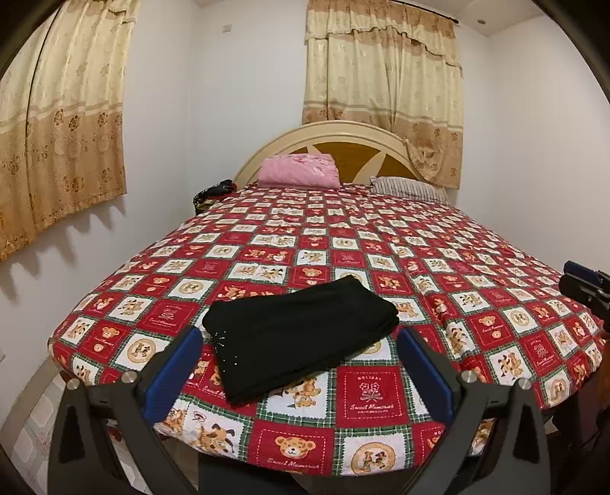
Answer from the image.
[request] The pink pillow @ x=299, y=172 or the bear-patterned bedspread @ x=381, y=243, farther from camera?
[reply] The pink pillow, I'd say.
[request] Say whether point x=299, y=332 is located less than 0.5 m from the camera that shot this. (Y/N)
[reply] Y.
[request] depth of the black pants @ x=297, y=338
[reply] Roughly 0.30 m from the viewpoint.
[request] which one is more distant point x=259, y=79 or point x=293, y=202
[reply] Point x=259, y=79 sits farther back.
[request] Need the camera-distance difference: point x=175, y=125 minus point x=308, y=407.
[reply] About 1.35 m further away.
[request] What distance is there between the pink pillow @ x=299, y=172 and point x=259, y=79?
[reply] Close to 1.06 m.
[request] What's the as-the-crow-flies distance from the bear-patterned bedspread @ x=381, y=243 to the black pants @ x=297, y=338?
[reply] I get 0.50 m.
